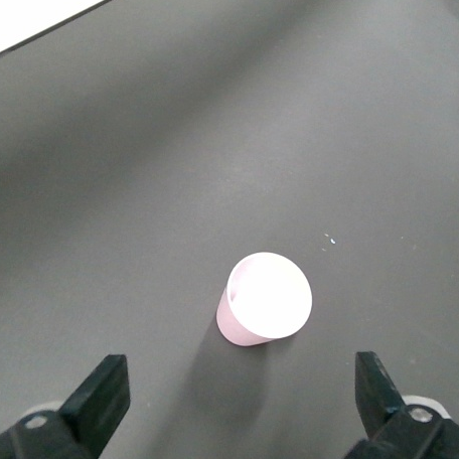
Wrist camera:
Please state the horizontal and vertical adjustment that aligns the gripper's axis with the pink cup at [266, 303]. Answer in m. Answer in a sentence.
Aligning the claw with the pink cup at [266, 303] in gripper coordinates takes 0.008 metres to the right and 0.023 metres down.
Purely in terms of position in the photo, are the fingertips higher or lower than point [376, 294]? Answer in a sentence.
The fingertips are lower in the photo.
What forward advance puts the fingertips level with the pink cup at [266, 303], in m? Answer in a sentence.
Along where the gripper points, the separation between its tips and the pink cup at [266, 303] is 0.204 metres.
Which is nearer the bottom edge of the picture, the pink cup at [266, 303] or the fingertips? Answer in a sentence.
The fingertips are closer to the bottom edge than the pink cup at [266, 303].
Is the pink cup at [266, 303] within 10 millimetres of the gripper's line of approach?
no
